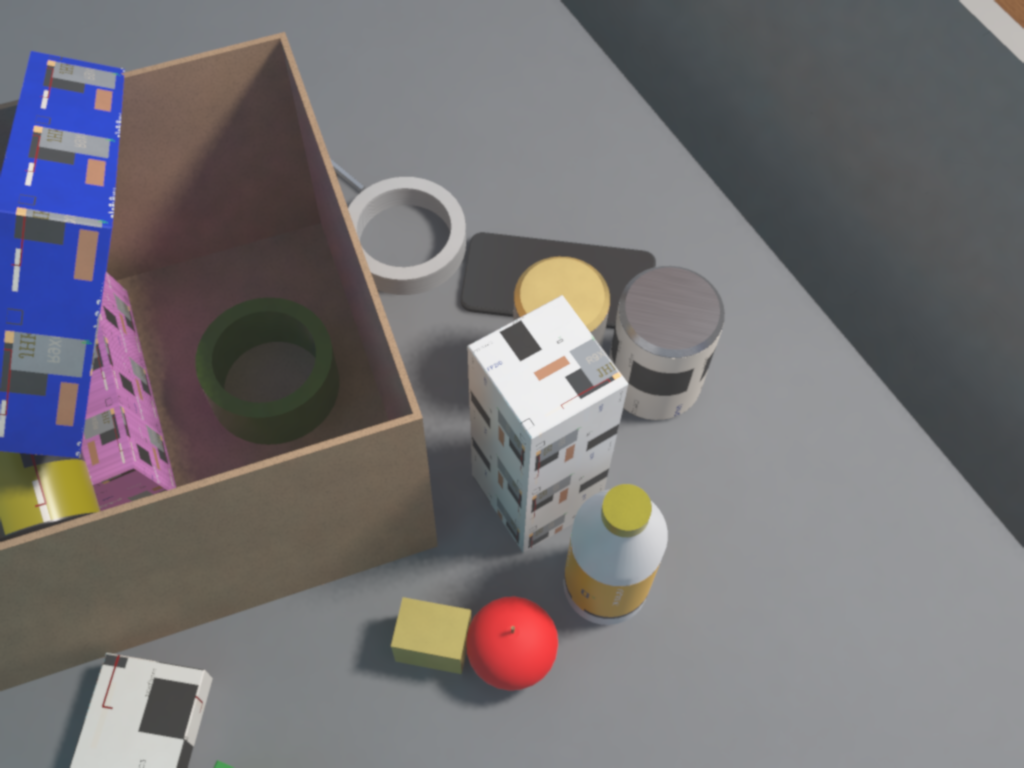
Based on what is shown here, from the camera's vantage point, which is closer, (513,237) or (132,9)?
(513,237)

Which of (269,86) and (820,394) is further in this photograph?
(820,394)

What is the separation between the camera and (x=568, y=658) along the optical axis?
848mm

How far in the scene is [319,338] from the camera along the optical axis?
90.0cm

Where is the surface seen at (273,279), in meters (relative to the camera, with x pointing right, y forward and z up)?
(-0.191, 0.978, 0.084)

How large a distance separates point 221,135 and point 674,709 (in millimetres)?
513

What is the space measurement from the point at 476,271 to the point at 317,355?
0.518 ft

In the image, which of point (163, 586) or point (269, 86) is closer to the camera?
point (163, 586)

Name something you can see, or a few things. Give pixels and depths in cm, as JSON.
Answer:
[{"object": "box", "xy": [542, 419], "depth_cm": 70.5}]

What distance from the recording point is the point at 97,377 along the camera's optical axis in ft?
2.787

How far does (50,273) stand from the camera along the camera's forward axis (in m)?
0.643

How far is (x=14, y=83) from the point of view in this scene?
1.067 metres

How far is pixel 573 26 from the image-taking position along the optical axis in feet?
3.630

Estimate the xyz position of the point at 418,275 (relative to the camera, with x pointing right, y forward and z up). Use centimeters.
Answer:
(-7.3, 95.8, 8.5)

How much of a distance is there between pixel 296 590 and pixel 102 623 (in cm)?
13.4

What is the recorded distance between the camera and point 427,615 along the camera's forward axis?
81.8 cm

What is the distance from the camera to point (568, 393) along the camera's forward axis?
0.713 meters

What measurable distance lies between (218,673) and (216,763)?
0.078m
